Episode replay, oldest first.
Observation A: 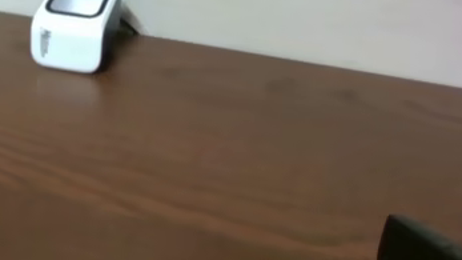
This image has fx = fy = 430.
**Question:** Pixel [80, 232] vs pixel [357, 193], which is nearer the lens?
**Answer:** Should be pixel [80, 232].

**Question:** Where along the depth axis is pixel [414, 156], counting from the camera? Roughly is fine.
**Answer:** Its depth is about 0.45 m.

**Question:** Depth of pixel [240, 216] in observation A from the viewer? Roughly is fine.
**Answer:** It's about 0.34 m away.

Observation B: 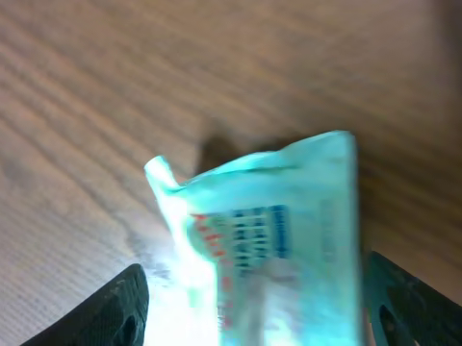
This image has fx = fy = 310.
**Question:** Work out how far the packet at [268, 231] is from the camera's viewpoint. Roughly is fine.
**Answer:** The camera is 0.11 m from the packet at [268, 231].

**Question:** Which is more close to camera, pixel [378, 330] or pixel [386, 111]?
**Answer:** I'd say pixel [378, 330].

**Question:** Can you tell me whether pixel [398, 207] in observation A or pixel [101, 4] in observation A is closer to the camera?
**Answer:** The nearer one is pixel [398, 207] in observation A.

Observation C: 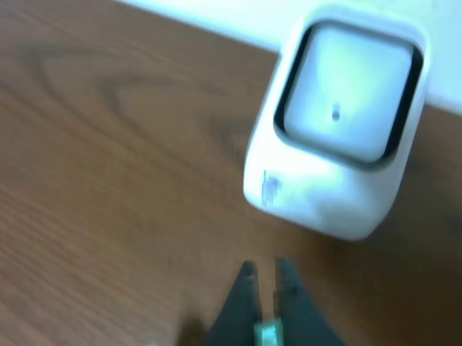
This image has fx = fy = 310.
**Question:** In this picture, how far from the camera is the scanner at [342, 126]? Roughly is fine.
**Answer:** Estimated at 0.17 m.

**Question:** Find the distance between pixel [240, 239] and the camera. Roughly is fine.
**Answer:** It's roughly 0.22 m from the lens.

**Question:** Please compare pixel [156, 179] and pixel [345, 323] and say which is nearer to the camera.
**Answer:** Going with pixel [345, 323].

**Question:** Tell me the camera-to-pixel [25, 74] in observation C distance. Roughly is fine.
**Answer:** 0.29 m or so.

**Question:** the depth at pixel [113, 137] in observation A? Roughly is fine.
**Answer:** Its depth is about 0.39 m.

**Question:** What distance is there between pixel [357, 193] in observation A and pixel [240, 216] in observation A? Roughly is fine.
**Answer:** Just about 0.11 m.

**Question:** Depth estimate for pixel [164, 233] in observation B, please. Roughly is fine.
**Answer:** About 0.15 m.

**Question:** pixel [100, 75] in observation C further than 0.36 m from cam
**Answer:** no

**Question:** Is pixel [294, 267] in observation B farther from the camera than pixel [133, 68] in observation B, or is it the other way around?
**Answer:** Probably pixel [133, 68] in observation B.

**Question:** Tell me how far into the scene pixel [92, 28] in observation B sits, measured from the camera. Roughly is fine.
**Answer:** Estimated at 0.16 m.

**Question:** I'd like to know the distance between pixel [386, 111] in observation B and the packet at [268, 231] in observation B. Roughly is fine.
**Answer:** I'd say 0.07 m.

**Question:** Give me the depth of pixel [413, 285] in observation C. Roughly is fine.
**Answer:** Approximately 0.20 m.

